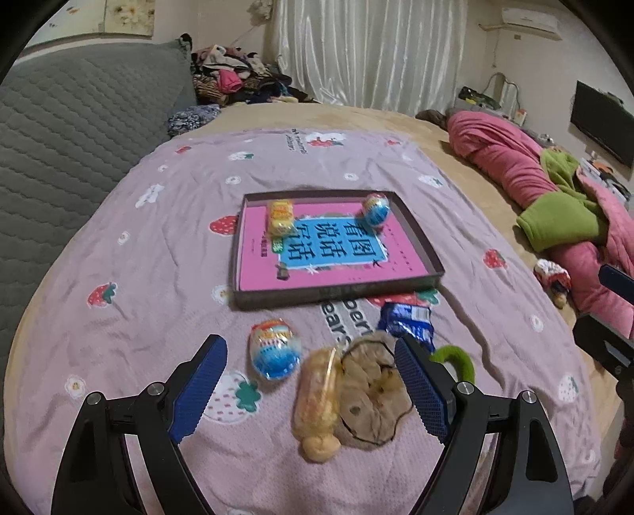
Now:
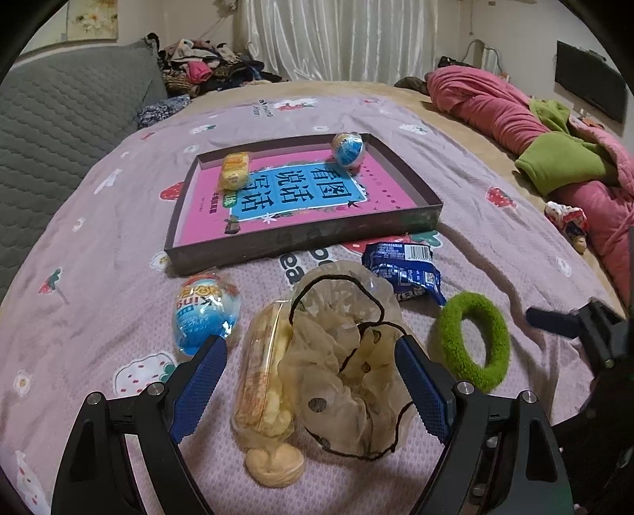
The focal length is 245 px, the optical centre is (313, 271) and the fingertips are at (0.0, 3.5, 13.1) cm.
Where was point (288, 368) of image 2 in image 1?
[338, 389]
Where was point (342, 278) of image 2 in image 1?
[376, 342]
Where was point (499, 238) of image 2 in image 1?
[485, 299]
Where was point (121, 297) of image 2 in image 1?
[187, 323]
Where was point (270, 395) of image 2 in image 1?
[327, 404]
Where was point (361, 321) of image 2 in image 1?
[382, 363]
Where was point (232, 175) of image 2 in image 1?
[281, 225]
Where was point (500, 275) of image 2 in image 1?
[478, 332]
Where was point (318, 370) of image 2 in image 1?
[355, 390]
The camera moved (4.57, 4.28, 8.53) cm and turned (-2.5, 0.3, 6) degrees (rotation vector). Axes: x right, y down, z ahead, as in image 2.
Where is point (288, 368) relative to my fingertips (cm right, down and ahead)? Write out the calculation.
Same point in image 1: (338, 389)
Lens distortion: too large to triangulate
Depth by eye: about 11.6 cm
Right of the camera: about -1.2 cm
Down from the camera: about 4.9 cm
From the fingertips = (right, down, depth) - fingertips = (-1.2, 4.9, 11.6) - (0.0, 3.5, 13.1) = (-1.2, 1.4, -1.5) cm
Between the fingers? yes
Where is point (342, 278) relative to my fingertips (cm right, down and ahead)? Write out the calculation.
Same point in image 1: (376, 342)
Lens distortion: too large to triangulate
Depth by eye: about 12.3 cm
Right of the camera = (x - centre x) * depth / focal length = (342 - 313) * 12.3 / 245 = 1.5 cm
Down from the camera = (y - centre y) * depth / focal length = (278 - 271) * 12.3 / 245 = 0.4 cm
From the fingertips = (right, down, depth) - fingertips = (1.5, 0.4, 12.3) - (0.0, 3.5, 13.1) = (1.5, -3.1, -0.8) cm
Between the fingers? no
